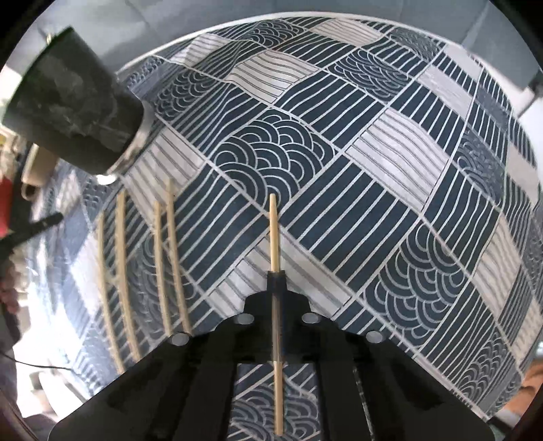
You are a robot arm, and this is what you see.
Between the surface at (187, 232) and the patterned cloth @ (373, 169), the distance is 14 cm.
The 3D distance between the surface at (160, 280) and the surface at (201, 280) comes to 4 cm.
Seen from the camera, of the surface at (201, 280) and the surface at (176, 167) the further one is the surface at (176, 167).
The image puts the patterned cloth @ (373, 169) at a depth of 13 cm.
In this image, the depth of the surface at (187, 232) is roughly 15 cm.
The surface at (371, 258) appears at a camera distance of 12 cm.
